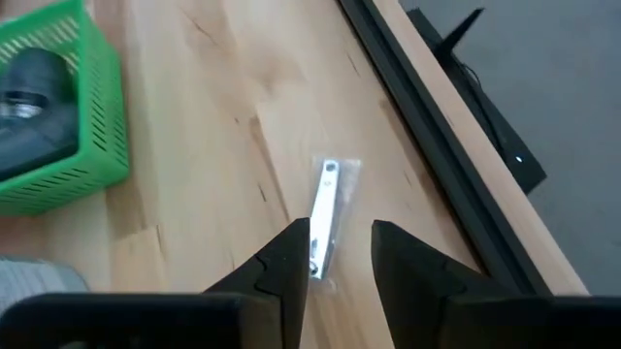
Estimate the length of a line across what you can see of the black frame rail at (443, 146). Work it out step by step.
Real span ≈ 2.3 cm
Edge pixels: (424, 159), (457, 139)
Span in the image = √((457 - 424)² + (159 - 139)²) = 39 px
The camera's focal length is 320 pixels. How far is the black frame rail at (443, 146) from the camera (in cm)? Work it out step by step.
Depth = focal length · real span / span in the image = 320 · 2.3 / 39 = 18.9 cm
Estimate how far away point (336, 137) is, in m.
0.227
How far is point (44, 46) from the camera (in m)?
0.262
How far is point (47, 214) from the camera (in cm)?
24.4
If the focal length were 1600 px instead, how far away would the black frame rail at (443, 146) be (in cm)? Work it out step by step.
Depth = focal length · real span / span in the image = 1600 · 2.3 / 39 = 94.4 cm
